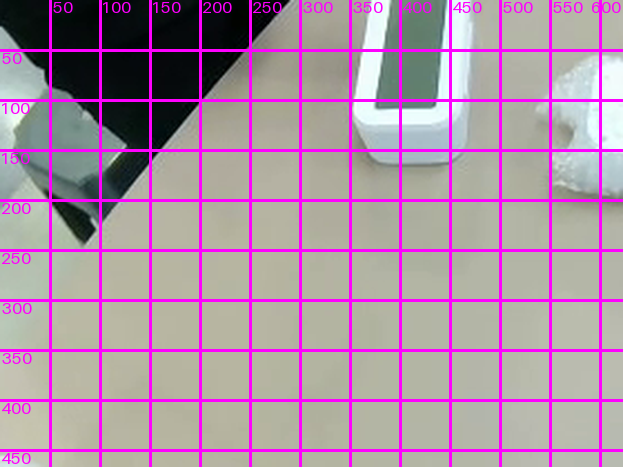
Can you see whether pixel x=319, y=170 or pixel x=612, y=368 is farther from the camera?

Pixel x=319, y=170.

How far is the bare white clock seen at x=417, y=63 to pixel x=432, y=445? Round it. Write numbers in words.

Twenty-five centimetres.

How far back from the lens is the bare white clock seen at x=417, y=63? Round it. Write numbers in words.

Fifty-two centimetres.

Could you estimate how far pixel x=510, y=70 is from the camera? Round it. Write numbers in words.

Fifty-six centimetres.

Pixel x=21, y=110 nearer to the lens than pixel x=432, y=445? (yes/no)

No.

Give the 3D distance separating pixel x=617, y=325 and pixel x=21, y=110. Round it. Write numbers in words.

One hundred eighty-five centimetres.

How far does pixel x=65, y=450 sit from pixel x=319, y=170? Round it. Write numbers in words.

Twenty-six centimetres.

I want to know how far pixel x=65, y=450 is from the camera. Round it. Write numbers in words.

Fifty-one centimetres.

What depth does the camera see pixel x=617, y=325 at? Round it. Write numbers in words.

Forty-five centimetres.

